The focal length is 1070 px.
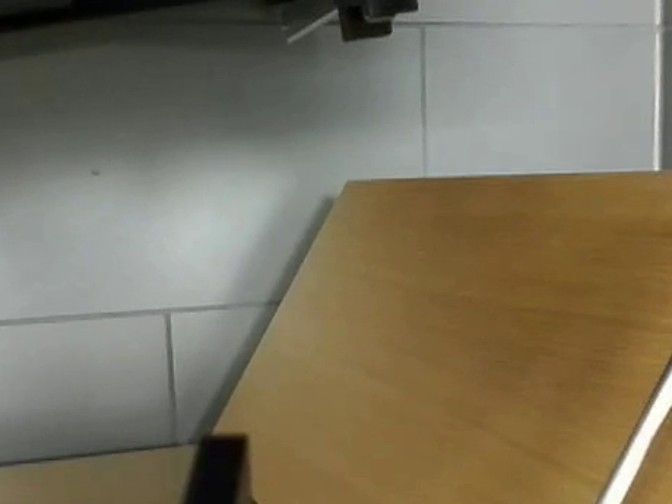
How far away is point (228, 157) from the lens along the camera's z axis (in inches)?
43.58

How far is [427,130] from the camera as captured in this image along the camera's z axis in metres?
1.18

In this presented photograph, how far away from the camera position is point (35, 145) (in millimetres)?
1046

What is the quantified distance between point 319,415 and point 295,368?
0.09m

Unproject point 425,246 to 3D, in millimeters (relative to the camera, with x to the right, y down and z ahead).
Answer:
(67, -4, 801)

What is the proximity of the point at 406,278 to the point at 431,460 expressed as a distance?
197 mm

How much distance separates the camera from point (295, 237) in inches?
44.59

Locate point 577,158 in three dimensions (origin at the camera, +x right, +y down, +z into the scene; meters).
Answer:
(0.278, -0.106, 1.251)

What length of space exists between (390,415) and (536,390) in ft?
0.48

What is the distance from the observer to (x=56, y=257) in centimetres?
105.4

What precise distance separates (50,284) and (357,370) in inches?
15.96

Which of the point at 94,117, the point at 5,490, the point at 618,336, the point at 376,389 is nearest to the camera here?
the point at 618,336

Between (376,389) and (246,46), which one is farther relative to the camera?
(246,46)

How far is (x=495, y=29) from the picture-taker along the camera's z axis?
1210 millimetres

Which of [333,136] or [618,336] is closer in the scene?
[618,336]

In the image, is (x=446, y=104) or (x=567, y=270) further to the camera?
(x=446, y=104)

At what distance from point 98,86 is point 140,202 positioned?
0.12m

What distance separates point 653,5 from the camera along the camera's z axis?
1276 mm

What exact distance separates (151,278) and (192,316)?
0.188 ft

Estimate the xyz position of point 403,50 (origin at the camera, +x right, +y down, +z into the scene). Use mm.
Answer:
(72, -213, 1171)

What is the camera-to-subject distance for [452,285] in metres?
0.73

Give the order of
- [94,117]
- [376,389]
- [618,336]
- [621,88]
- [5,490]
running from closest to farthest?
[618,336], [376,389], [5,490], [94,117], [621,88]

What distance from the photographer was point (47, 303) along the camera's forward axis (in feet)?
3.45
